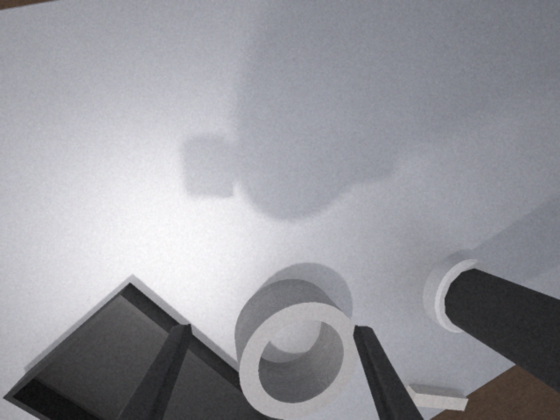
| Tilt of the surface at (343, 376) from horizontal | 0° |
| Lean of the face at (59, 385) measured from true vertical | 90° |
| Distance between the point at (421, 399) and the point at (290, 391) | 19 centimeters |
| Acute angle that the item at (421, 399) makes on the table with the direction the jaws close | 18° |
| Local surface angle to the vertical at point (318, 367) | 0° |
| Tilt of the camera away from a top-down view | 17° |
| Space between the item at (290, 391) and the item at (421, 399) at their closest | 13 centimeters |
